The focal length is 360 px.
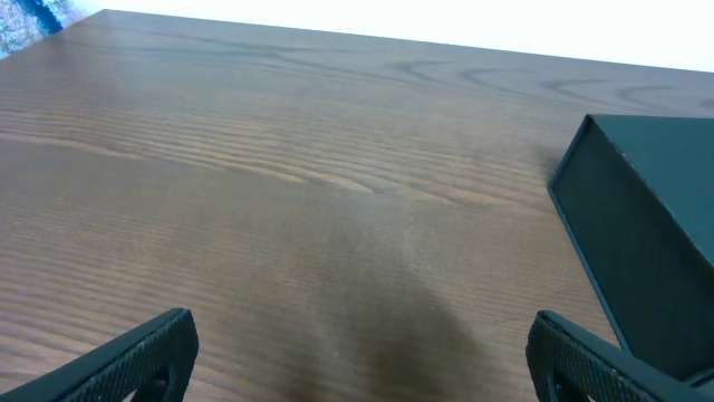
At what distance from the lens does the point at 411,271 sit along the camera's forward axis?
269 millimetres

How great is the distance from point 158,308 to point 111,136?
0.742 ft

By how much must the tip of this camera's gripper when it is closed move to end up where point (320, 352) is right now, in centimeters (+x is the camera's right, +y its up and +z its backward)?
(-2.4, -6.0, -13.0)

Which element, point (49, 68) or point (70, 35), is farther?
point (70, 35)

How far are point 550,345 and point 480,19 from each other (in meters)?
0.571

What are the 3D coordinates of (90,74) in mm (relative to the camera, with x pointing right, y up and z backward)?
(-348, 165, -462)

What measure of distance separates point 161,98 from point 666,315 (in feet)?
1.642

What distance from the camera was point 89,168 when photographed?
338 millimetres

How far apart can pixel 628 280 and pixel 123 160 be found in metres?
0.427

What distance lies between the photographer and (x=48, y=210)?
300 millimetres

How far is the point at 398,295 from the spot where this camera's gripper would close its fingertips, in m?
0.165

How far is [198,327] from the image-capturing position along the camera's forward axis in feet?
0.769

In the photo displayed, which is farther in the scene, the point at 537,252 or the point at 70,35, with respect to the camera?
the point at 70,35

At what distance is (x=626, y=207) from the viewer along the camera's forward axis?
235 mm

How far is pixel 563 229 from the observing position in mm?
302

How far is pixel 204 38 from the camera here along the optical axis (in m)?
0.550

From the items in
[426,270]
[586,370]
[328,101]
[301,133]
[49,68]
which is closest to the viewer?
[586,370]

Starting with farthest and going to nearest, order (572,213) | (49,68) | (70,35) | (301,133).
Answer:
(70,35)
(49,68)
(301,133)
(572,213)

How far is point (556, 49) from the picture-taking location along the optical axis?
55.3cm

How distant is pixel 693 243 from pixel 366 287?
18.8cm

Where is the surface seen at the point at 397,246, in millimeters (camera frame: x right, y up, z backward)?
(29, -35, -284)

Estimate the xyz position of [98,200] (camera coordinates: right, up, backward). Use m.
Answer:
(-0.226, 0.001, -0.310)

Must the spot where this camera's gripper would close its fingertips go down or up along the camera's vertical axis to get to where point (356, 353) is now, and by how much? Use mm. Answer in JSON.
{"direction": "down", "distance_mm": 61}

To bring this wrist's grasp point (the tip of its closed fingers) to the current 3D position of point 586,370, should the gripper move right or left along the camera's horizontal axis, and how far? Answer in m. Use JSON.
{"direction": "right", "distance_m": 0.046}

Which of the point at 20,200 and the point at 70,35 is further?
the point at 70,35

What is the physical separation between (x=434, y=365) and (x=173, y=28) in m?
0.621

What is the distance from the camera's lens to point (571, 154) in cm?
30.2
